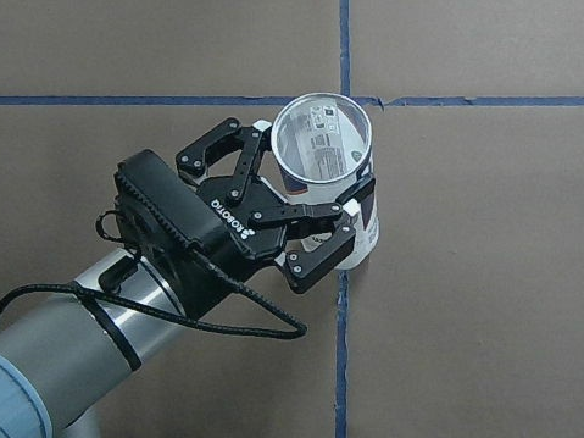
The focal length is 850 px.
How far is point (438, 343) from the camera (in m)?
0.81
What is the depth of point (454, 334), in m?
0.81
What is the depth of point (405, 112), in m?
0.89
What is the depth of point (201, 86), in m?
0.90
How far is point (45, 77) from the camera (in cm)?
90.1
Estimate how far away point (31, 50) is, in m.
0.91
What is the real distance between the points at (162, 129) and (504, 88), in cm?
36.1
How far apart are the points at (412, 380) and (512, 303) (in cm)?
12.2
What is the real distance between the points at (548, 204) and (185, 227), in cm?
44.5
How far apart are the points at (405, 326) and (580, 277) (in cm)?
17.8
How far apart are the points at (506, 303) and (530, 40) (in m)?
0.30
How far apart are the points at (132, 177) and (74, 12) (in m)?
0.47
